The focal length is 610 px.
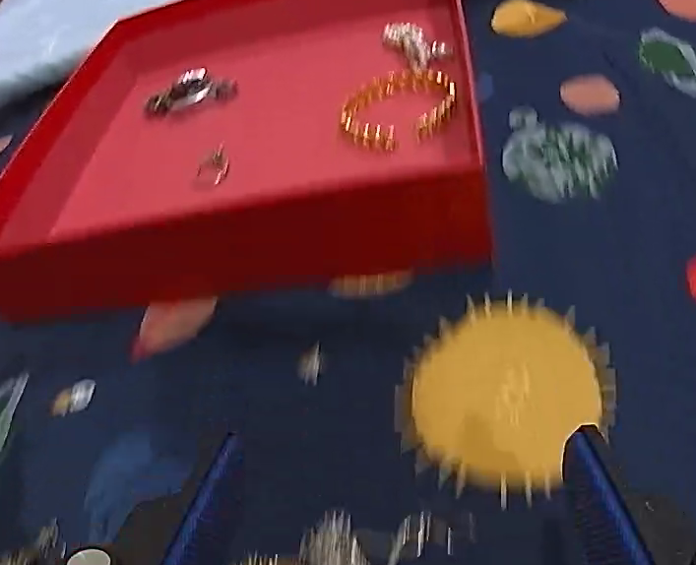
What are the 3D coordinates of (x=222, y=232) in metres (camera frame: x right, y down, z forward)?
(-0.045, -0.018, 0.217)

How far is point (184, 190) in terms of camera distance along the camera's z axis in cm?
30.8

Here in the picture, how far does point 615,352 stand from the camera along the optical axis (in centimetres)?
18.7

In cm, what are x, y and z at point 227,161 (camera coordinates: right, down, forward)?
(-6.4, -6.3, 31.3)

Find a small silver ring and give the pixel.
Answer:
[212,168]

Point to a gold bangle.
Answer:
(399, 109)

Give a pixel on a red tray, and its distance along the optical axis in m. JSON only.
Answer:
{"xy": [244, 240], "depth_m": 0.219}

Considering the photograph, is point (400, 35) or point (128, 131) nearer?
point (400, 35)

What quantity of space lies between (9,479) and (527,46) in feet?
1.12

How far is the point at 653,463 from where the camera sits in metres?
0.16

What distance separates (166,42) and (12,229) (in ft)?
0.63

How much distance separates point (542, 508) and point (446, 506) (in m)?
0.03

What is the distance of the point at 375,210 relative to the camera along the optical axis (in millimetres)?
205

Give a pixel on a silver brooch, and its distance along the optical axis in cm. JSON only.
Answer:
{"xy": [191, 91], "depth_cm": 35.9}

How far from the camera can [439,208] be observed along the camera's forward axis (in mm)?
202

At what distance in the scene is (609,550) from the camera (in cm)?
8.4

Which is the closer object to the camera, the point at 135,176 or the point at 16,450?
the point at 16,450

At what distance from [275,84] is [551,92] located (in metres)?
0.17

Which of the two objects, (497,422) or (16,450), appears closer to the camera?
(497,422)

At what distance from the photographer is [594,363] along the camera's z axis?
187mm

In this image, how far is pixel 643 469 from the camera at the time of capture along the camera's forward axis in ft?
0.52
